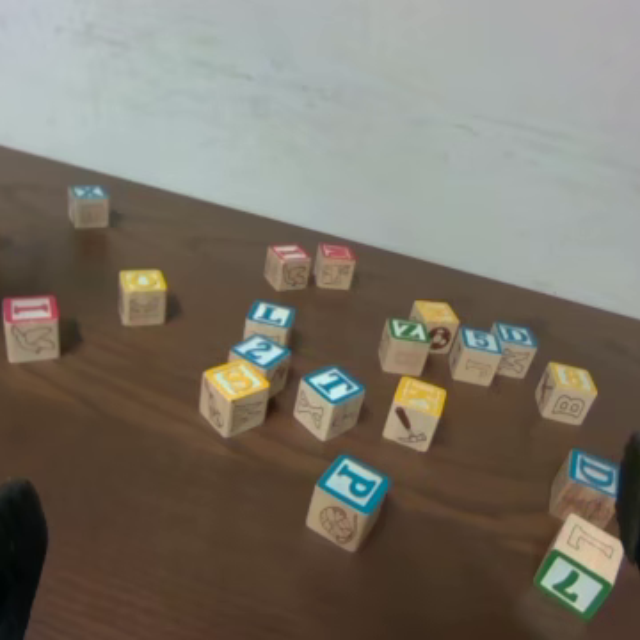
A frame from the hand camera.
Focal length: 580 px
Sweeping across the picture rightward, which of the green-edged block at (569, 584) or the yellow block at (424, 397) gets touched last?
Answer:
the green-edged block
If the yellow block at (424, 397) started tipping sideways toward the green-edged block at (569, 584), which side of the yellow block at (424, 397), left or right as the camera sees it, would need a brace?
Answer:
right
